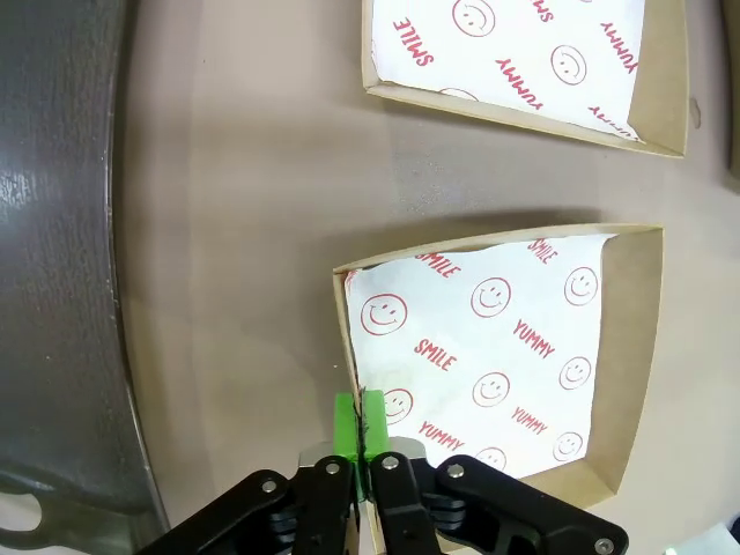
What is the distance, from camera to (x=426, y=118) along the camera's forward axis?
0.148 m

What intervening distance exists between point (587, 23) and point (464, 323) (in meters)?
0.142

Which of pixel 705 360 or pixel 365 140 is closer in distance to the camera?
pixel 365 140

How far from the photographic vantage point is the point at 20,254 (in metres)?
0.138

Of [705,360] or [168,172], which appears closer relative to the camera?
[168,172]

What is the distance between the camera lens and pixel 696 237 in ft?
0.576

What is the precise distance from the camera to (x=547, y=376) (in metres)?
0.177

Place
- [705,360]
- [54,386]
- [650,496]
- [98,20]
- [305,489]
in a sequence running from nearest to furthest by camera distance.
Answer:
[305,489], [98,20], [54,386], [705,360], [650,496]

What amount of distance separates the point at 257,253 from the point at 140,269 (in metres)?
0.050

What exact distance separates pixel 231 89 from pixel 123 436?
162 mm

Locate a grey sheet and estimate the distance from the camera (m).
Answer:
[58, 232], 0.138 m

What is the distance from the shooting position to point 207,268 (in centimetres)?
15.4

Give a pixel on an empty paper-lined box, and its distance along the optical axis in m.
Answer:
(498, 346), 0.169 m

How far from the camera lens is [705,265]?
18.1cm

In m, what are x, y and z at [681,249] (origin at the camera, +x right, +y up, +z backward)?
(0.164, 0.018, -0.176)

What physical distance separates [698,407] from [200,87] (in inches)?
13.23

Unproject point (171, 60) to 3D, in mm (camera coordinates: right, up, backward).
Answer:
(-74, 84, -130)

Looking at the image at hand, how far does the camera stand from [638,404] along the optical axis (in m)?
0.158

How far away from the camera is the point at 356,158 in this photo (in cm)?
14.9
